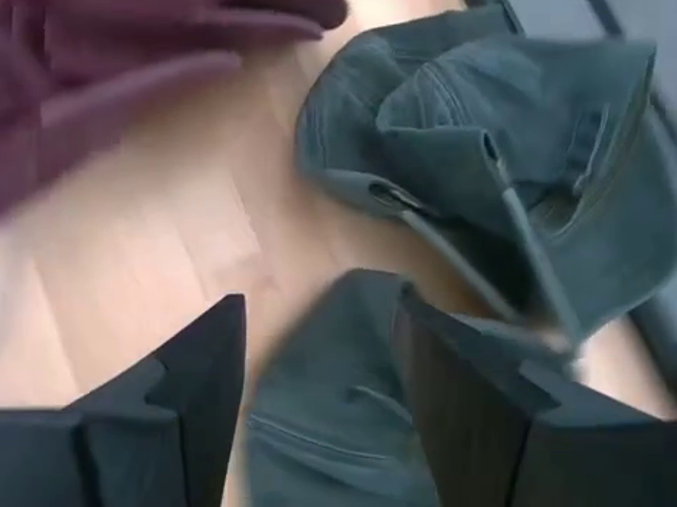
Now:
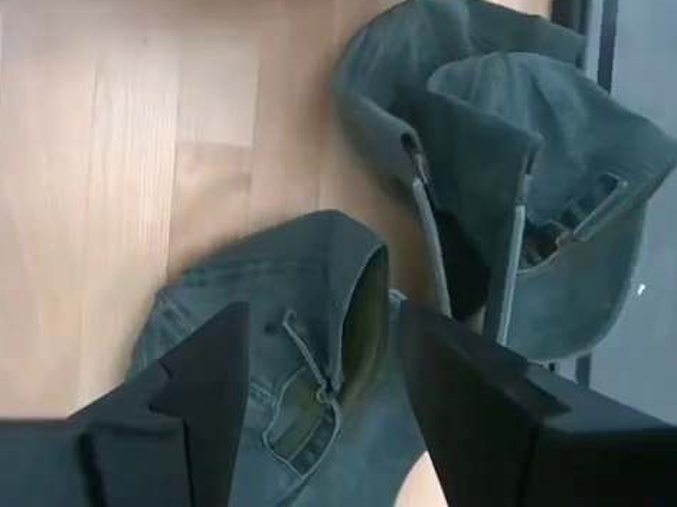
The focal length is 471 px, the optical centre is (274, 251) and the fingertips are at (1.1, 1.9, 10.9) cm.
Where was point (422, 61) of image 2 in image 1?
[367, 103]
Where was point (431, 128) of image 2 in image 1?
[398, 159]
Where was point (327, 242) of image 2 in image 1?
[359, 297]
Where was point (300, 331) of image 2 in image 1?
[380, 386]
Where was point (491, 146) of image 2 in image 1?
[450, 153]
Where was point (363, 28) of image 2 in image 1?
[302, 107]
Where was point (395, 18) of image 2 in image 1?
[324, 84]
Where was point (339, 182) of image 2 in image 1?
[348, 238]
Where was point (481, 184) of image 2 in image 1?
[463, 185]
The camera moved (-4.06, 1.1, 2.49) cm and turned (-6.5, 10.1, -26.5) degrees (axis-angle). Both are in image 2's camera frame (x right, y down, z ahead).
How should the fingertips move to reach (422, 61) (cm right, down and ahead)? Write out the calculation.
Match in image 1: (367, 103)
Lens distortion: small
With the camera's turn undone = (367, 103) rotated by (6.5, -10.1, 26.5) degrees = (356, 89)
Disparity in x = 356 − 422 = -66 px
Pixels from centre = 356 − 274 = 82 px
Depth = (focal length × move right − pixels from centre × move ahead) ÷ disparity = (471 × (-4.06) − 82 × 2.49) ÷ (-66) = (-1912.26 − 204.18) ÷ (-66) = -2116.44 ÷ (-66) = 32.1 cm
Right of the camera ≈ 10.2 cm
Down from the camera ≈ -13.0 cm
From the fingertips = (right, down, depth) − fingertips = (10.2, -13.0, 32.1) − (1.1, 1.9, 10.9) = (9.1, -14.9, 21.2) cm
Between the fingers? no
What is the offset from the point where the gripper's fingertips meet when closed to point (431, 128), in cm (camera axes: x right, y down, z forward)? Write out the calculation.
Match in image 1: (398, 159)
Lens distortion: small
With the camera's turn undone = (398, 159) rotated by (6.5, -10.1, 26.5) degrees = (356, 155)
Disparity in x = 356 − 431 = -75 px
Pixels from centre = 356 − 274 = 82 px
Depth = (focal length × move right − pixels from centre × move ahead) ÷ disparity = (471 × (-4.06) − 82 × 2.49) ÷ (-75) = (-1912.26 − 204.18) ÷ (-75) = -2116.44 ÷ (-75) = 28.2 cm
Right of the camera = (x − centre x) × depth ÷ focal length = (431 − 274) × 28.2 ÷ 471 = 9.4 cm
Down from the camera = (y − centre y) × depth ÷ focal length = (128 − 251) × 28.2 ÷ 471 = -7.4 cm
From the fingertips = (right, down, depth) − fingertips = (9.4, -7.4, 28.2) − (1.1, 1.9, 10.9) = (8.3, -9.3, 17.3) cm
Between the fingers? no
